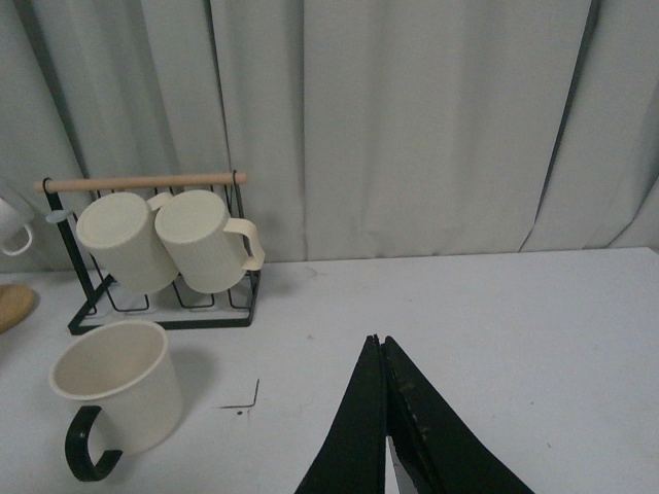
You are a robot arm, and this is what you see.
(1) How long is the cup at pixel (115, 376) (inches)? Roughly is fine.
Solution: 5in
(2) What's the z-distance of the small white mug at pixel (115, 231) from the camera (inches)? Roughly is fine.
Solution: 16in
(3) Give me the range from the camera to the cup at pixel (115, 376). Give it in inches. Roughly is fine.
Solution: 16in
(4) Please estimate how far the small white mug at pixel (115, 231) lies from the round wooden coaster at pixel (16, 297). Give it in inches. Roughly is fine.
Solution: 11in
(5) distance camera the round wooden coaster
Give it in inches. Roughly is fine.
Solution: 22in
